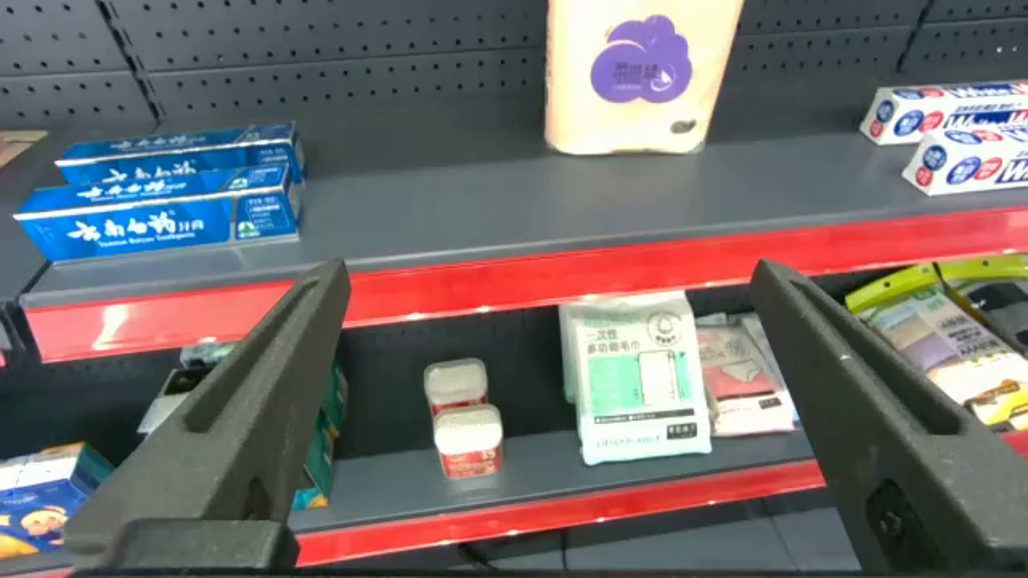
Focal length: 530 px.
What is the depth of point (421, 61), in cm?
59.3
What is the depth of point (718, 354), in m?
0.801
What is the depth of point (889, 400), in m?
0.088
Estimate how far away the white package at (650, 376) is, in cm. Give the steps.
True size: about 17.8 cm
Edge pixels: (571, 385), (699, 371)
Size in pixels = sqrt((699 - 571)^2 + (385 - 371)^2) = 129 px
Depth = focal length * true size / size in pixels = 530 * 17.8 / 129 = 73.1 cm
